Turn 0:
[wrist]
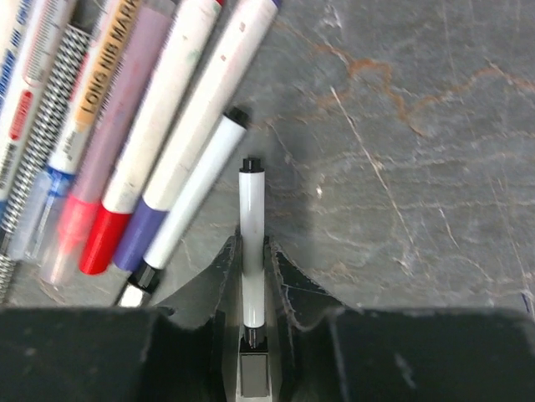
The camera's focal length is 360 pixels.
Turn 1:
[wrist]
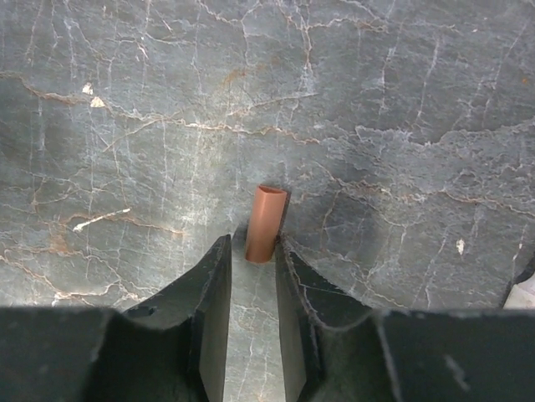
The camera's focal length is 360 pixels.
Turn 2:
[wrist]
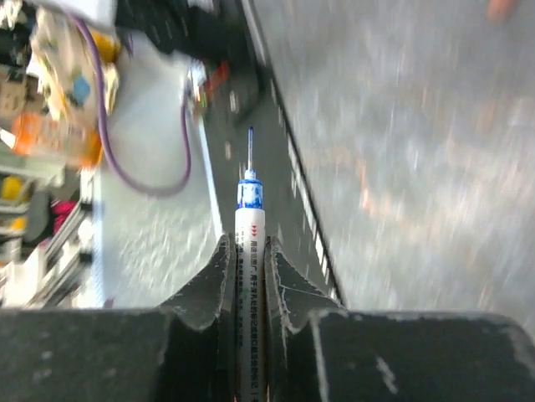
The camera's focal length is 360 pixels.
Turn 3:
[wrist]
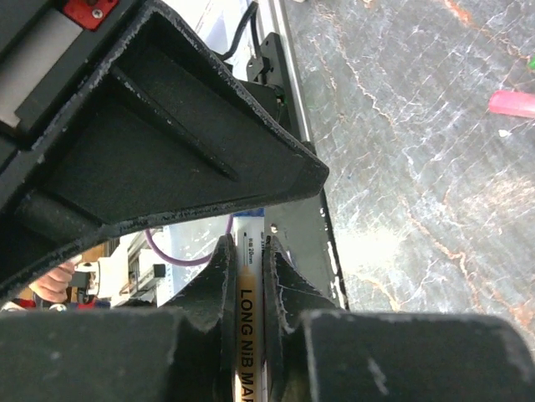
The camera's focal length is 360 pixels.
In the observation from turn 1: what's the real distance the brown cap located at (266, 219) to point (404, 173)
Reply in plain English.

approx 5.6 cm

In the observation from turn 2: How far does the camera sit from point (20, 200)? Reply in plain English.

The depth is 421.8 cm.

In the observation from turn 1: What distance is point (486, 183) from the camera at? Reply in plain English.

The depth is 13.4 cm.

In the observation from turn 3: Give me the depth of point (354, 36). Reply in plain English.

32.8 cm, roughly.

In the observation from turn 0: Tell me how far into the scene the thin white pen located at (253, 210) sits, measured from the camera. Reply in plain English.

Somewhere near 13.7 cm.

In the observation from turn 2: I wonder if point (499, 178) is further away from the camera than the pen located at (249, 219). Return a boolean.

true

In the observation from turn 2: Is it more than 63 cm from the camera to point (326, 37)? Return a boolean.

false

